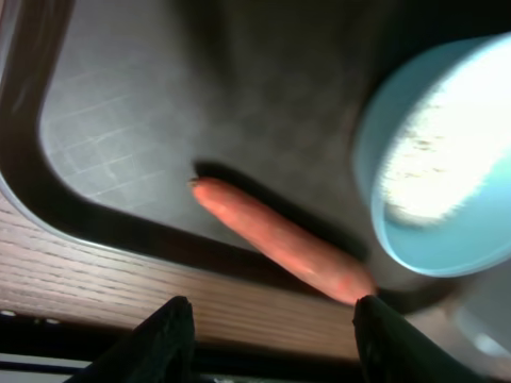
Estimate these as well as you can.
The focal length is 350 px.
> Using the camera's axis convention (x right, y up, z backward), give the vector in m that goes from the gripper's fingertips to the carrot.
[0.027, -0.005, -0.092]
